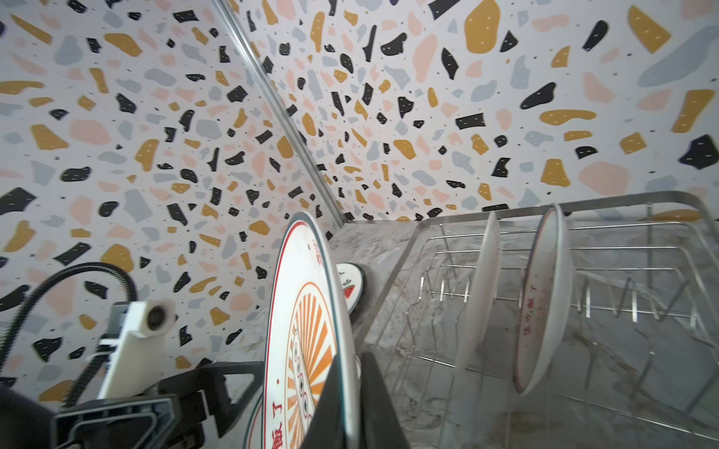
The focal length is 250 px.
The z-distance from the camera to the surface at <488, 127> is 468 mm.
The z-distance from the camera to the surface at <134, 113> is 589 mm.
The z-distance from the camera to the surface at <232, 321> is 718 mm.
